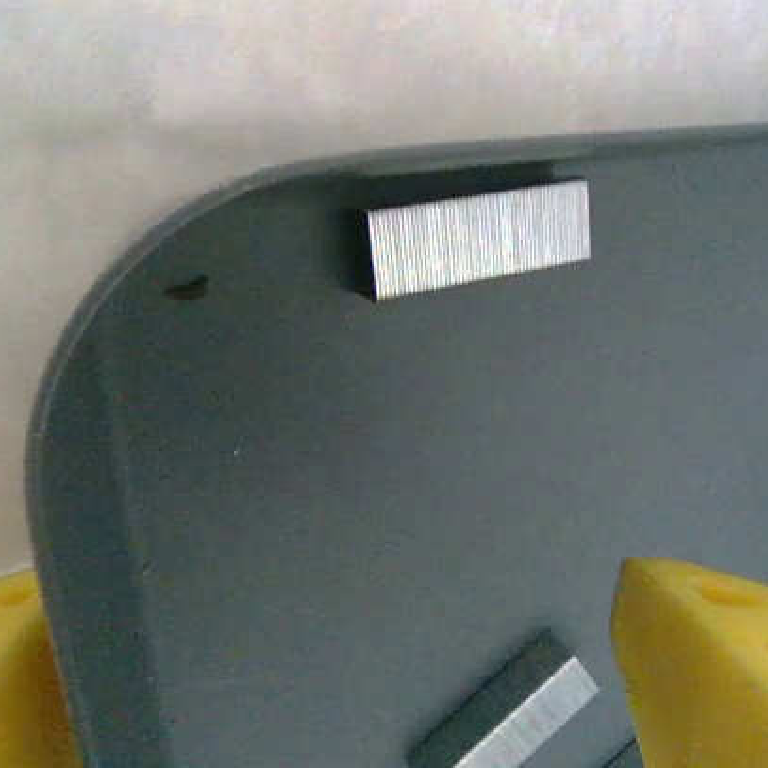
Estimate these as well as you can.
### Where along the depth axis is the dark grey tray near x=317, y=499, counting from the camera, in mm? No need to be exact. Return JSON.
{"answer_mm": 110}

### So if I just push forward from here, do I pass within 20 mm of the dark grey tray? Return JSON.
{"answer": true}

